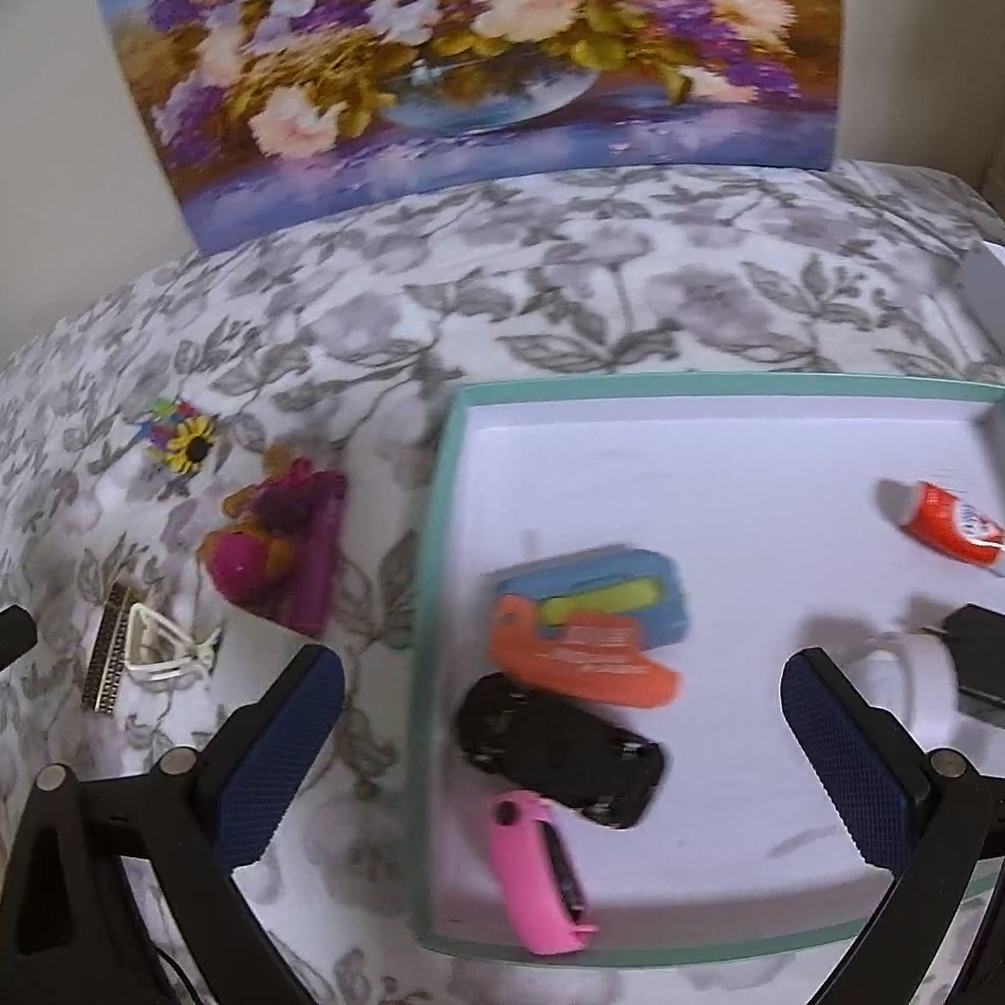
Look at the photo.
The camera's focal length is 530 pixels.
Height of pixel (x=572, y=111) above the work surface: 1.9 inches
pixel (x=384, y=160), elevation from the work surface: 1.4 inches
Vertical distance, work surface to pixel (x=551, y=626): 0.9 inches
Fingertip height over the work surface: 2.9 inches
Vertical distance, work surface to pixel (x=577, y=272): 0.0 inches
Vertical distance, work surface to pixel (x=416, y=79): 3.8 inches
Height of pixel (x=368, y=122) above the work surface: 2.8 inches
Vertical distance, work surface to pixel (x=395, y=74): 4.1 inches
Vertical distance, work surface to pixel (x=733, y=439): 0.0 inches
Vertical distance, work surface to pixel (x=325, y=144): 2.5 inches
